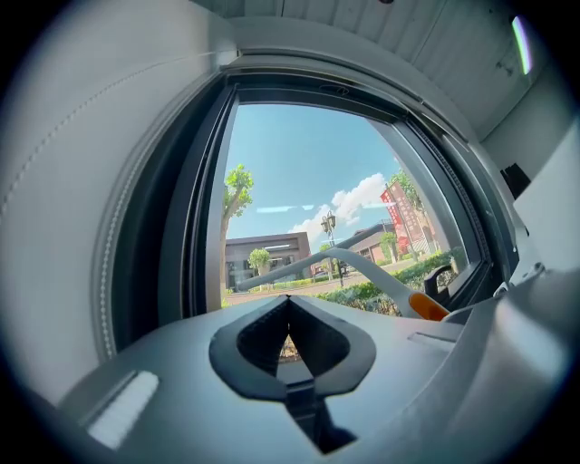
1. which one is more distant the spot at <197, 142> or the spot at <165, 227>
the spot at <197, 142>
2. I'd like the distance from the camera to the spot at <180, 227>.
0.126 metres
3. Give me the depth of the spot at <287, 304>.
0.095 metres
